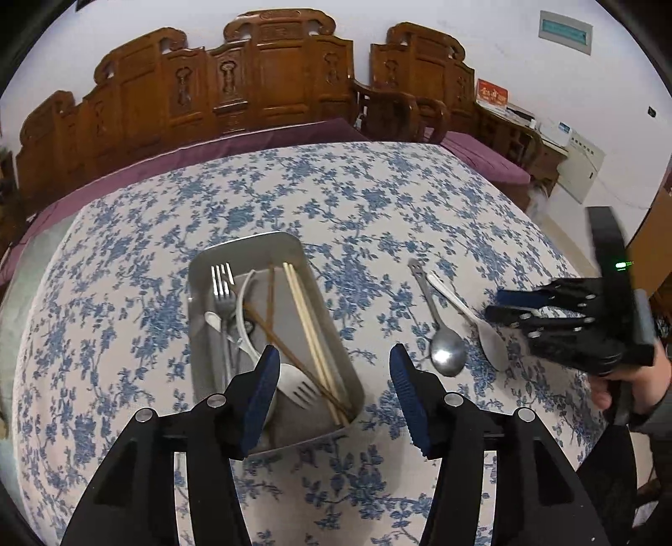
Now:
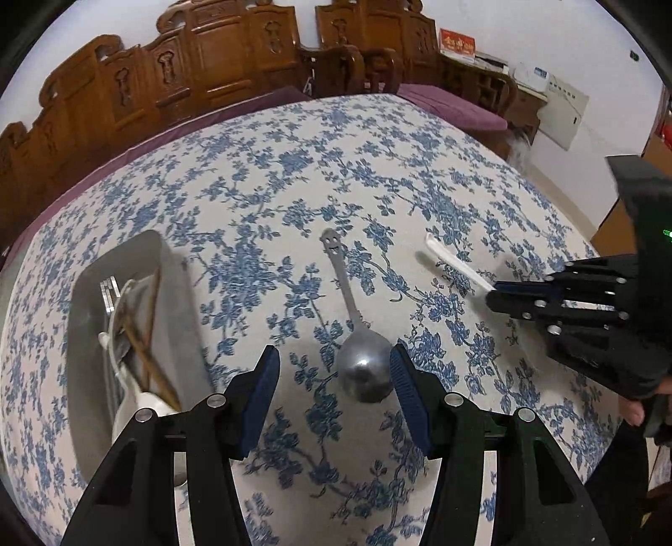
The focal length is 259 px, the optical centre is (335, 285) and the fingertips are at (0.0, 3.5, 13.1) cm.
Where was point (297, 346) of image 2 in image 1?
[400, 337]
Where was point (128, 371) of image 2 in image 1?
[252, 346]
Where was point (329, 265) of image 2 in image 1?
[417, 285]
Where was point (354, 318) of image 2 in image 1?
[439, 322]
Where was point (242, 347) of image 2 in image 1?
[360, 335]
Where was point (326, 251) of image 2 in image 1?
[413, 275]
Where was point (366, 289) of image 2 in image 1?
[442, 304]
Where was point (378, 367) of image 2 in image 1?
[455, 353]
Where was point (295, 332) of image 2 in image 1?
[398, 327]
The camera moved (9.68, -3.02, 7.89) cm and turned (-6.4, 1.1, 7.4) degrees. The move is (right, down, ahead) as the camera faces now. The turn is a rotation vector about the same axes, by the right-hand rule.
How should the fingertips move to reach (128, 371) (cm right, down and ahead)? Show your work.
Match in image 1: (252, 346)
Lens distortion: too large to triangulate
Depth: about 15.8 cm
Right of the camera: about -17.6 cm
Down from the camera: about 7.3 cm
Offset = (right, down, depth) - fingertips = (-17.6, 7.3, 15.8) - (0.0, 3.5, 13.1) = (-17.6, 3.8, 2.7) cm
If I closed now, would that point be between the fingertips? no
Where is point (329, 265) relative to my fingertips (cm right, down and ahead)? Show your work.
Match in image 1: (417, 285)
Lens distortion: small
Without the rotation = (417, 285) rotated by (6.4, -1.1, -7.4) degrees = (410, 246)
Disparity in x = 410 - 329 = 81 px
Pixels from centre = 410 - 335 = 75 px
Depth = (focal length * move right - pixels from centre * move ahead) / disparity = (259 * 9.68 - 75 * 7.89) / 81 = (2507.12 - 591.75) / 81 = 1915.37 / 81 = 23.6 cm
Right of the camera = (x - centre x) * depth / focal length = (329 - 335) * 23.6 / 259 = -0.5 cm
Down from the camera = (y - centre y) * depth / focal length = (265 - 285) * 23.6 / 259 = -1.8 cm
Offset = (right, down, depth) - fingertips = (-0.5, -1.8, 23.6) - (0.0, 3.5, 13.1) = (-0.5, -5.3, 10.5) cm
If I closed now, would that point be between the fingertips? no
